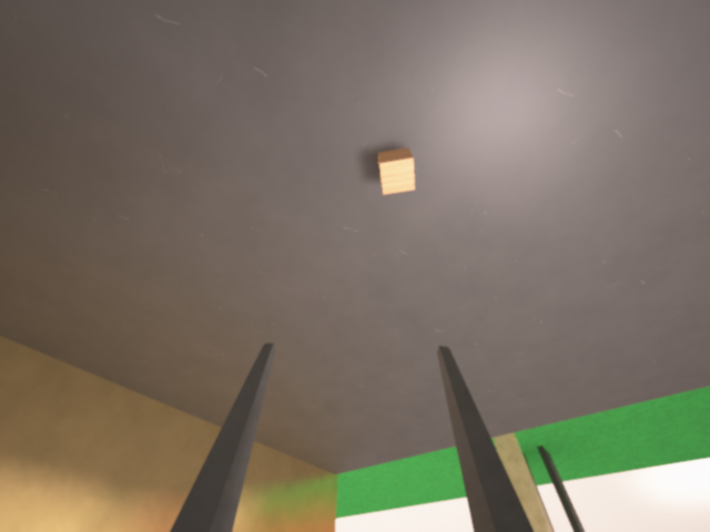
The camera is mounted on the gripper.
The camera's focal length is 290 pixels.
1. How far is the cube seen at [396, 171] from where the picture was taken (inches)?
11.4
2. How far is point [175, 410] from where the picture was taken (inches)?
27.2
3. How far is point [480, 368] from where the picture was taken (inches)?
22.6
